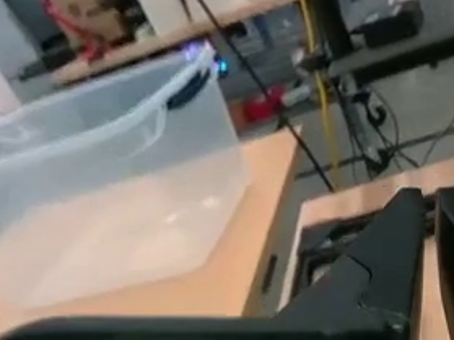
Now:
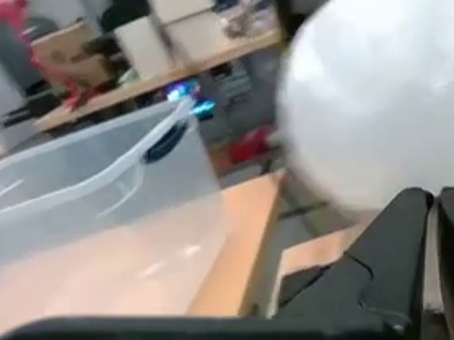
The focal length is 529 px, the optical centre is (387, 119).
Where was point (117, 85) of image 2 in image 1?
[133, 40]
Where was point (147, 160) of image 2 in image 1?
[169, 106]
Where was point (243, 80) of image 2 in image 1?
[257, 41]
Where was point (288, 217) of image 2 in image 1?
[307, 174]
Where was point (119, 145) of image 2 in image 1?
[140, 94]
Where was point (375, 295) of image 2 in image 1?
on the gripper
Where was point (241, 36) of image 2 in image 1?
out of view
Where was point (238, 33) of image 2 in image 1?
out of view
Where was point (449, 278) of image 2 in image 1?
on the gripper
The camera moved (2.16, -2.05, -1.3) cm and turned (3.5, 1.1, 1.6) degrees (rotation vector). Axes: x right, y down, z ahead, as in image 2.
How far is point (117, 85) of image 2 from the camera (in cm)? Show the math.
Match in image 1: (133, 40)
Lens distortion: small
Corrected for the turn = (133, 40) rotated by (-3.5, -1.1, -1.6) degrees = (121, 79)
Shift in y = 79 - 85 = -6 px, too small to triangulate
Estimated depth ~ 243.8 cm
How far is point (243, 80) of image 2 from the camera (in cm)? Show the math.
Match in image 1: (257, 41)
Lens distortion: small
Corrected for the turn = (257, 41) rotated by (-3.5, -1.1, -1.6) degrees = (245, 77)
Shift in y = 77 - 80 = -3 px, too small to triangulate
Estimated depth ~ 334.1 cm
